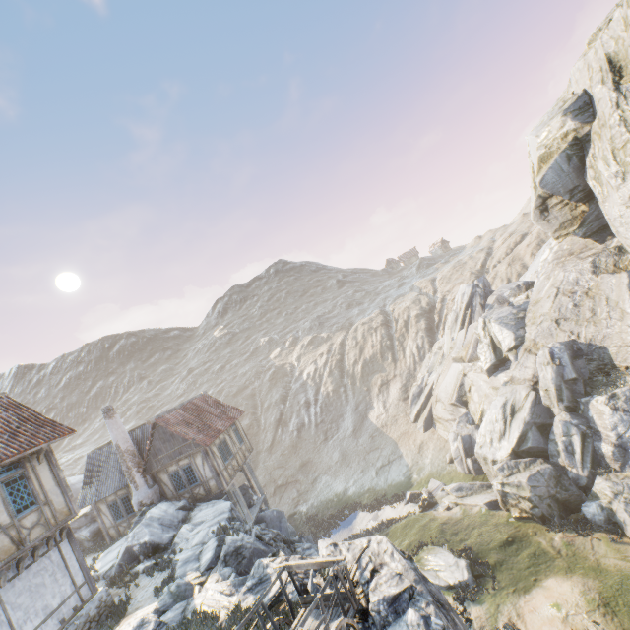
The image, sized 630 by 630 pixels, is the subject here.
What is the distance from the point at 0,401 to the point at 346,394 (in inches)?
1528

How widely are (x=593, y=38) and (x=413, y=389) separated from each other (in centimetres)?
3237

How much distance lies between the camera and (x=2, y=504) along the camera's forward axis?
10.5m

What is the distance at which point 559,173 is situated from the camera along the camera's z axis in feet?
65.2

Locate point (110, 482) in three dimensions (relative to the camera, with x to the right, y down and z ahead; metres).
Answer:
(-13.60, 11.17, 20.97)

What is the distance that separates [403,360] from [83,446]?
76388mm

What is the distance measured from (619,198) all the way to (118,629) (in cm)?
2856

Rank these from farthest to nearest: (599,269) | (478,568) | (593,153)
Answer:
(599,269) → (593,153) → (478,568)

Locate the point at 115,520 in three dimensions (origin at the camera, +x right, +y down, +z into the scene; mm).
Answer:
(-13180, 13571, 20828)

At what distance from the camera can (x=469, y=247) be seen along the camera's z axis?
71.4 metres

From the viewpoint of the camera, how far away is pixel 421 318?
49.2 meters

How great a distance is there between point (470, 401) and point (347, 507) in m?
14.8

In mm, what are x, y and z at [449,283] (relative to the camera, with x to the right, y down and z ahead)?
(23181, -5519, 54344)

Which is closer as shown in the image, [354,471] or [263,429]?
[354,471]

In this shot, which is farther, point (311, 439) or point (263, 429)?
point (263, 429)

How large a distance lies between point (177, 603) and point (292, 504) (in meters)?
25.9

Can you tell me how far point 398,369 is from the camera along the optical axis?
44500mm

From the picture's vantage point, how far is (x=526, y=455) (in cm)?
1970

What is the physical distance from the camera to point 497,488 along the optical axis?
18.6 metres

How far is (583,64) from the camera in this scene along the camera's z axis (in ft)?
58.3

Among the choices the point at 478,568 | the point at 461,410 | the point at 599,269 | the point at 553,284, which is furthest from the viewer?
the point at 461,410

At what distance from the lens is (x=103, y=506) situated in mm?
20922

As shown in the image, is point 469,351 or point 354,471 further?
point 354,471
